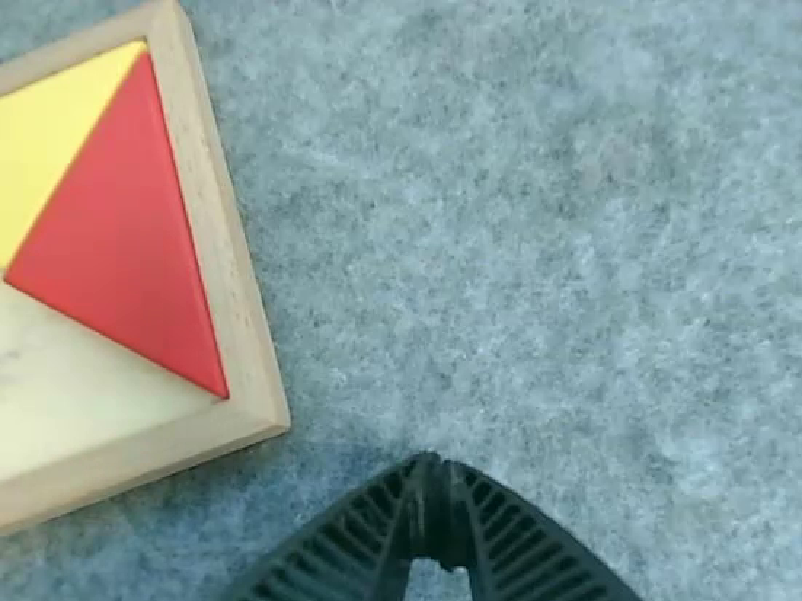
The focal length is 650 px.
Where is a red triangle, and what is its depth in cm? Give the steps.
Pixel: (108, 258)
Opposite edges: (10, 266), (188, 225)
Apparent span = sqrt((188 - 10)**2 + (266 - 225)**2) = 183 px
Physical span ~ 4.6 cm
Depth = focal length * physical span / apparent span = 650 * 4.6 / 183 = 16.3 cm
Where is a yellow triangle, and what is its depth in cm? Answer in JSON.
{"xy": [50, 115], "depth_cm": 16.7}
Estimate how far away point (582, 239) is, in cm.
15.0
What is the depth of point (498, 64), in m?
0.16
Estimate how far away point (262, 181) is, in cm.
16.5
